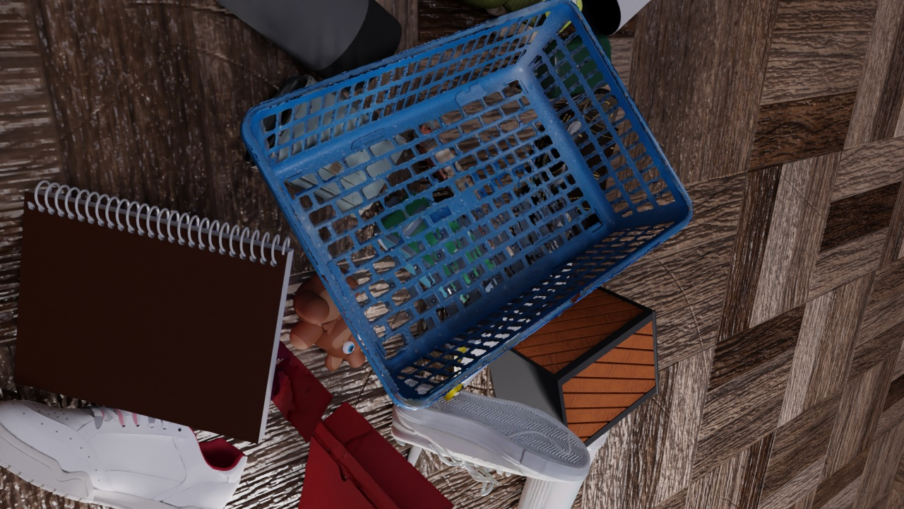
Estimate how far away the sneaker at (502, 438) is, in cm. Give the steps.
Edge pixels: (391, 426), (590, 464)
Physical span across the view: about 24.2 cm
Apparent span = sqrt((590 - 391)^2 + (464 - 426)^2) = 203 px
Focal length: about 650 px
Depth = focal length * physical span / apparent span = 650 * 24.2 / 203 = 77.5 cm
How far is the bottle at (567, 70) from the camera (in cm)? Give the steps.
Edge pixels: (533, 62), (609, 61)
Physical span across the view: about 8.6 cm
Apparent span = sqrt((609 - 533)^2 + (62 - 61)^2) = 76 px
Depth = focal length * physical span / apparent span = 650 * 8.6 / 76 = 73.6 cm
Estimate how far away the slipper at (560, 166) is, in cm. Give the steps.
Edge pixels: (605, 85), (583, 229)
Physical span across the view: about 18.1 cm
Apparent span = sqrt((605 - 583)^2 + (229 - 85)^2) = 146 px
Depth = focal length * physical span / apparent span = 650 * 18.1 / 146 = 80.6 cm
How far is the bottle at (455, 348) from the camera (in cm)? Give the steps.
Edge pixels: (435, 311), (474, 377)
Physical span across the view: about 9.3 cm
Apparent span = sqrt((474 - 435)^2 + (377 - 311)^2) = 77 px
Depth = focal length * physical span / apparent span = 650 * 9.3 / 77 = 78.5 cm
